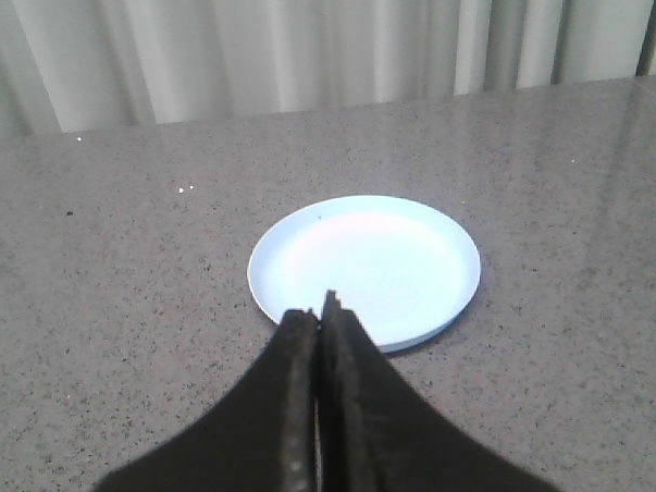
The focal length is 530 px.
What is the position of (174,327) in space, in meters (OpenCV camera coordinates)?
(-0.119, 0.063, 0.417)

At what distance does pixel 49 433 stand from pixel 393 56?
559 millimetres

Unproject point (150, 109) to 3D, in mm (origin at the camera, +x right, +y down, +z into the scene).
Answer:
(-242, -187, 723)

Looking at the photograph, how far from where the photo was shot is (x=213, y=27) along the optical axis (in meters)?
0.662

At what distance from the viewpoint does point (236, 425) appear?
0.073m

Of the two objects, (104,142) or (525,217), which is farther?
(104,142)

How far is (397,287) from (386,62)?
374 mm

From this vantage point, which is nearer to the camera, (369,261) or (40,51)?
(369,261)

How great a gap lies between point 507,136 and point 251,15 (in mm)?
342

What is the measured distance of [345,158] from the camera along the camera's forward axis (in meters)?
0.607

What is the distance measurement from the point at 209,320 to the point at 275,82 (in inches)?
15.64

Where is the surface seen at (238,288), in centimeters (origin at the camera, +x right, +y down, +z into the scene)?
(-7.5, 3.6, 44.7)

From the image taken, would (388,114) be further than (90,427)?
Yes

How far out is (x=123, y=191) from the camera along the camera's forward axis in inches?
23.22

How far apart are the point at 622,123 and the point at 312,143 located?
35.7cm

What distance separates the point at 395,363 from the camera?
0.373 metres

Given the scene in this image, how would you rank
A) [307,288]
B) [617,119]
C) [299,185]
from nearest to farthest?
[307,288], [299,185], [617,119]

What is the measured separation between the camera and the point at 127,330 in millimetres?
419

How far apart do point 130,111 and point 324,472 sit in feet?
2.385

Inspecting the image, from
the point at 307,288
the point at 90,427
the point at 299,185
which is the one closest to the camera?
the point at 90,427

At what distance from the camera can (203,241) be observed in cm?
50.2

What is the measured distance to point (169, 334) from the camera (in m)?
0.411

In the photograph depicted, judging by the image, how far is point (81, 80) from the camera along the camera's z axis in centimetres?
68.8
